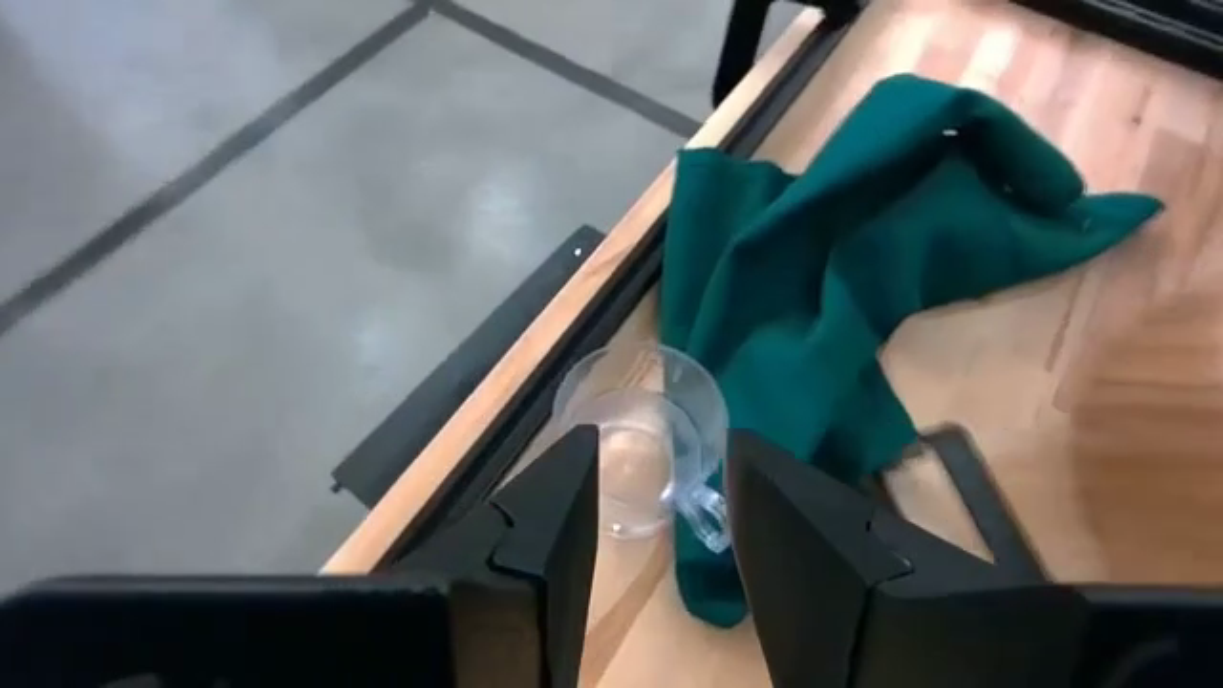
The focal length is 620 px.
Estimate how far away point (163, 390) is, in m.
1.244
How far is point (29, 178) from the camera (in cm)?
149.3
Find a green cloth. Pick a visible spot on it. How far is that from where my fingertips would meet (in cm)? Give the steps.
Where the fingertips would meet: pixel (672, 458), depth ≈ 11.0 cm
Green cloth: pixel (937, 211), depth ≈ 35.4 cm
Forward = object depth − fingertip depth = 35.4 − 11.0 = 24.4 cm
Right of the fingertips ≈ 17.5 cm
Down from the fingertips ≈ -9.9 cm
Straight-line distance = √(forward² + right² + down²) = √(24.4² + 17.5² + (-9.9)²) = 31.6 cm
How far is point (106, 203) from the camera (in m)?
1.469
